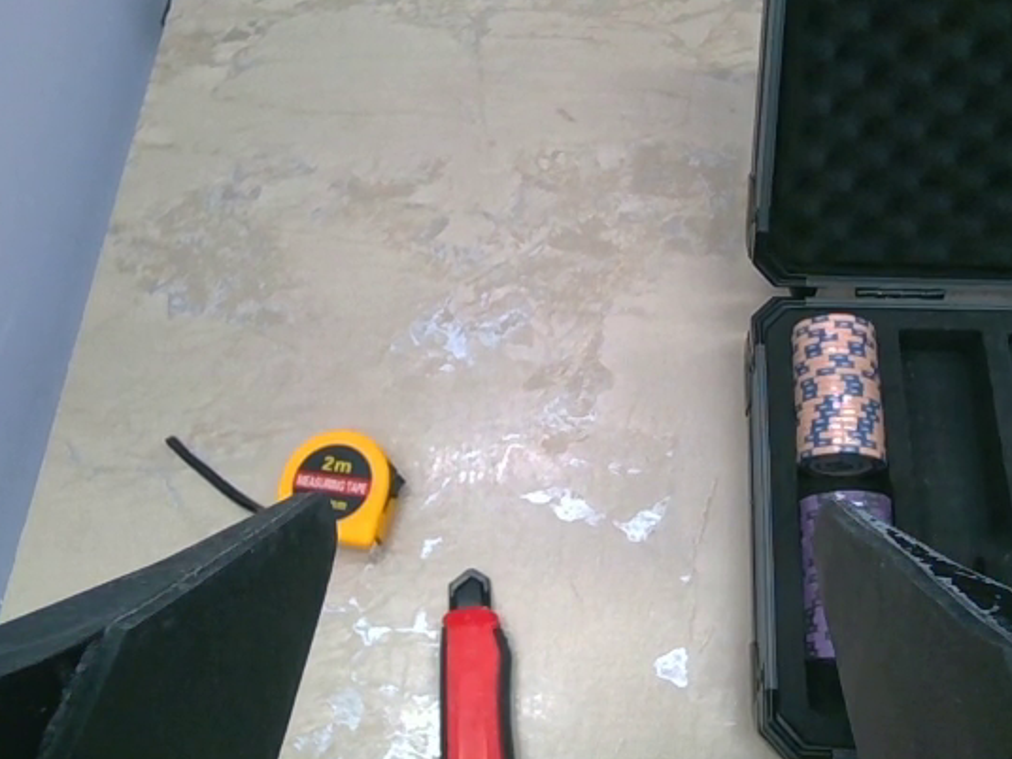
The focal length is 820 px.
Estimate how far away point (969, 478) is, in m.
0.383
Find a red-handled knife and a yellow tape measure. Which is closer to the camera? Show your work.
Red-handled knife: pixel (476, 697), depth ≈ 36.6 cm
Yellow tape measure: pixel (338, 469), depth ≈ 41.0 cm
Comparison: 36.6 < 41.0
Closer to the camera: red-handled knife
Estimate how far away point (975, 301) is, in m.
0.401
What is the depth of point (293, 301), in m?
0.473
